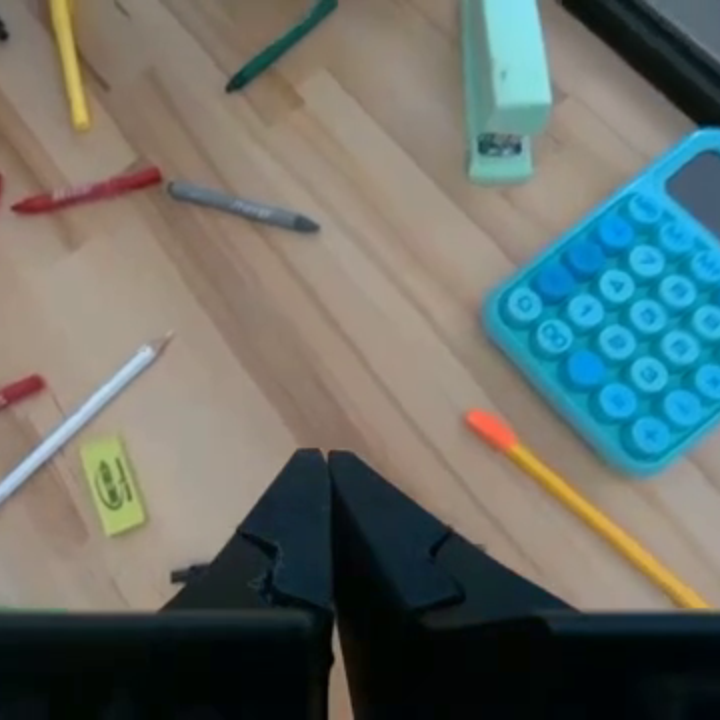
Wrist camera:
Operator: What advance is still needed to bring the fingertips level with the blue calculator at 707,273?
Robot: roughly 200 mm
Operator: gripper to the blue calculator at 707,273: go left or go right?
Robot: right
